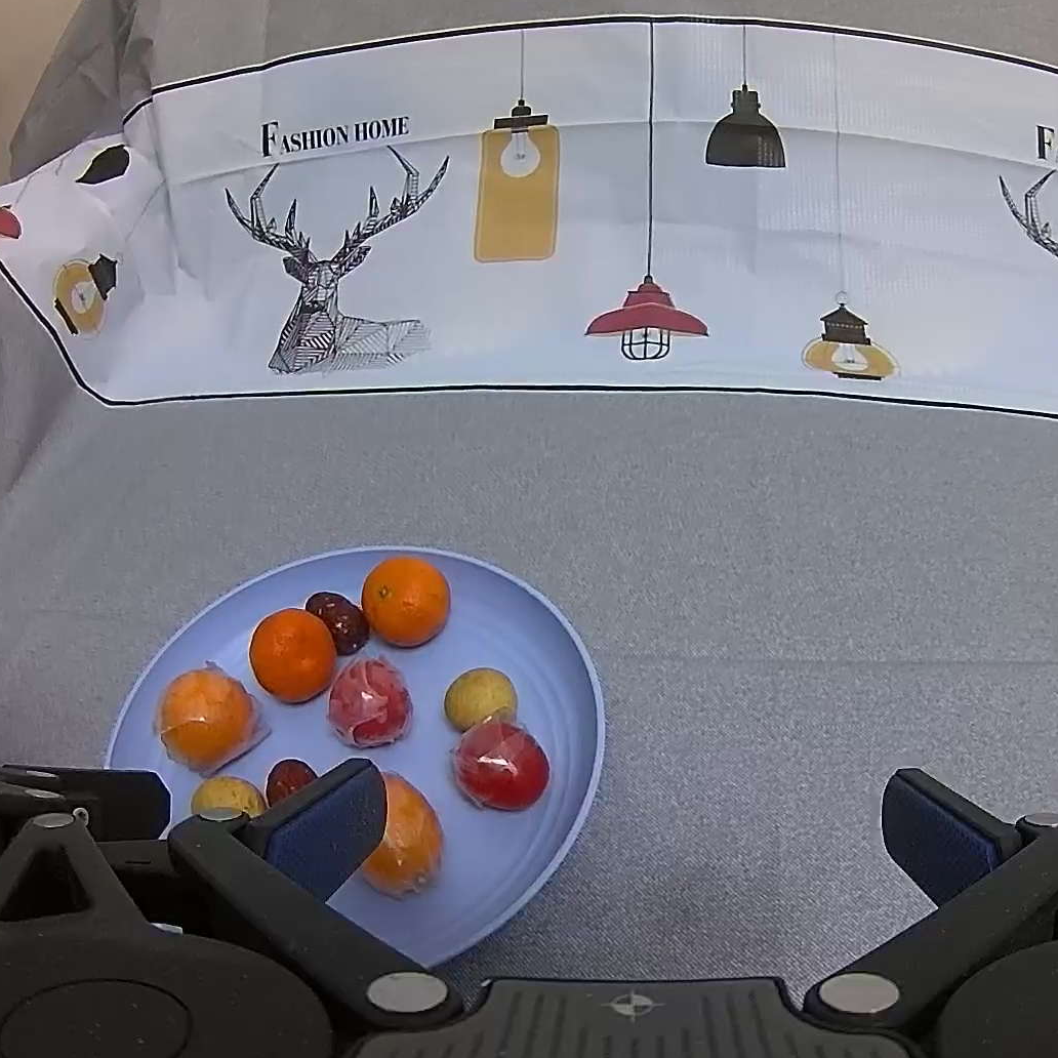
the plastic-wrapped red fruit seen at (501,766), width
3.5 cm
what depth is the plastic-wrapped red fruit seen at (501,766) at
25.6 cm
